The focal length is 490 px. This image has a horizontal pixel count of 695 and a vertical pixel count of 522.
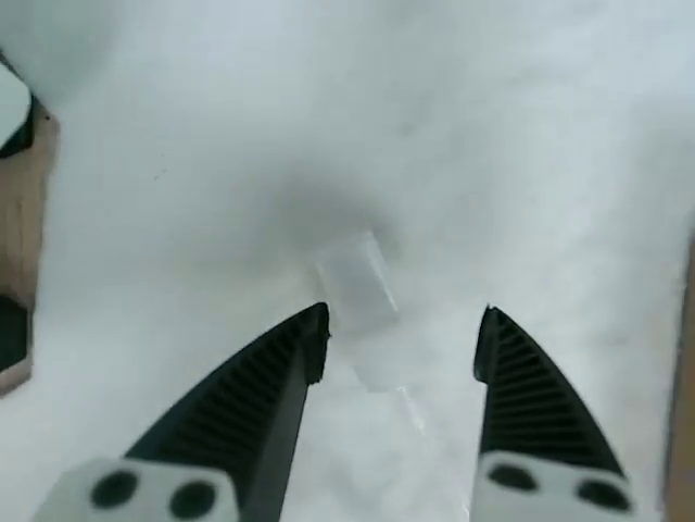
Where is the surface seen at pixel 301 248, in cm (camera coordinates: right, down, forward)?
(-1.7, -0.4, 14.1)

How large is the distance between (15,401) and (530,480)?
12.2cm

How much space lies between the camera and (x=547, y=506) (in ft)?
0.23

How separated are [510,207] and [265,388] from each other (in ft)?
0.31

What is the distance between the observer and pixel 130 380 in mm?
131

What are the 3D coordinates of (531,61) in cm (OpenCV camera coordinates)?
(5.4, -6.2, 15.3)

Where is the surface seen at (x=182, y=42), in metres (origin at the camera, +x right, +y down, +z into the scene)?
(-0.047, -0.058, 0.131)

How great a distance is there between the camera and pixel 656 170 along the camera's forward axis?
16.2 centimetres

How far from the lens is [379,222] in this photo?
0.477ft

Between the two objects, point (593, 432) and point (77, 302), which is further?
point (77, 302)

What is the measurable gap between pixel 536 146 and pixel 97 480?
5.60 inches

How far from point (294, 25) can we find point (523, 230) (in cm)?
9.1

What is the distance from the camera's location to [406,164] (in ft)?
0.48

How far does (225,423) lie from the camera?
0.09 meters

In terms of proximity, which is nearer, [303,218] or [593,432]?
[593,432]

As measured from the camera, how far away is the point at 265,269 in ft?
0.46

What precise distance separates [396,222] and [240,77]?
0.196ft

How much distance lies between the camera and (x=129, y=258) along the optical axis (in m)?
0.13

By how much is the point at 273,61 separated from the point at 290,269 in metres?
0.06

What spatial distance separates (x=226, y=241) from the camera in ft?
0.45
